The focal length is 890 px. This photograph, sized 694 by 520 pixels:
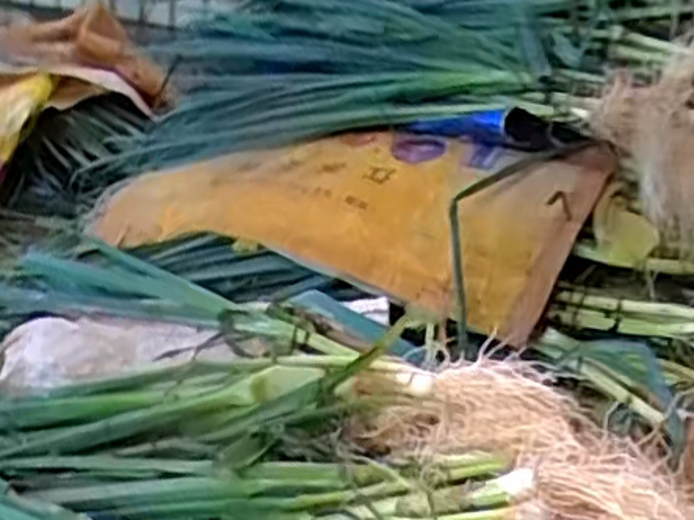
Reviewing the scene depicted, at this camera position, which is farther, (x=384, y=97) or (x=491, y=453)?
(x=384, y=97)

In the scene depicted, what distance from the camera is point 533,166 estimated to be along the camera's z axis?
0.905 m

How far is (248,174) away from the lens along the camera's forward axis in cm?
98.4

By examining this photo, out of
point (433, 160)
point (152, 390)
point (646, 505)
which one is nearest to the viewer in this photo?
point (646, 505)

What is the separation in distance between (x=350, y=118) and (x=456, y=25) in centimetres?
20.3

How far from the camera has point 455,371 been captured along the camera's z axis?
2.127 feet

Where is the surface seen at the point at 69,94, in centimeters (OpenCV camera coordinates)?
(-49.7, -29.6, 158.5)

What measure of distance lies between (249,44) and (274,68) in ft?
0.166

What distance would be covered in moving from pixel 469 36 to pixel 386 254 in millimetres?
315

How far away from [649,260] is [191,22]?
0.795 metres

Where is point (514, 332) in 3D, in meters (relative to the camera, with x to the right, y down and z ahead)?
(0.155, 0.067, 0.830)

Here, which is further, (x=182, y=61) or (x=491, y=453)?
(x=182, y=61)

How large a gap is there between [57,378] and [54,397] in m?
0.152

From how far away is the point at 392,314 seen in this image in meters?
0.767

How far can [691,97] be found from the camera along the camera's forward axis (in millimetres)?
868

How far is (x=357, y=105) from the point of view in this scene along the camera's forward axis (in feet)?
3.821

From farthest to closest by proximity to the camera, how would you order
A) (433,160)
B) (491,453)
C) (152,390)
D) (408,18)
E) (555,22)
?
(408,18)
(433,160)
(555,22)
(152,390)
(491,453)

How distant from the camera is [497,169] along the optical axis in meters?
0.927

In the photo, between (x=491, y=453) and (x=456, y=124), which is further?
(x=456, y=124)

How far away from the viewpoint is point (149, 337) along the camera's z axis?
2.622ft

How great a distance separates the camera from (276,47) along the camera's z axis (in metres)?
1.242

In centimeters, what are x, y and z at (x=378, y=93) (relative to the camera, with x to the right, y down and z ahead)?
(3.9, -20.6, 110.6)

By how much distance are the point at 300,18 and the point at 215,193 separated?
0.340 metres
